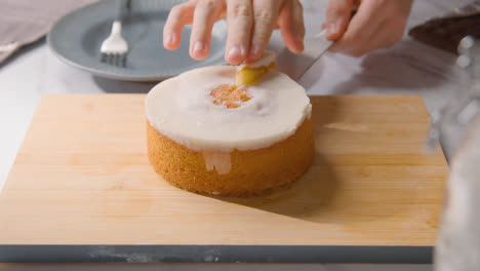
Need to know if the cake at (230,129) is further from the camera than the knife at (305,57).
=> no
From the camera, how far is the white icing on cake at (226,123) (inches)? No need to be exact.
=> 25 inches
Say which is more distant from the camera: the point at (467,73) or the golden sponge layer at (241,164).
=> the golden sponge layer at (241,164)
Say the depth of the point at (292,192). In inches, please. No need to be exact.
=> 25 inches
Looking at this photo, what's the depth of the point at (374,9) (inches)? No need to be exact.
=> 32 inches
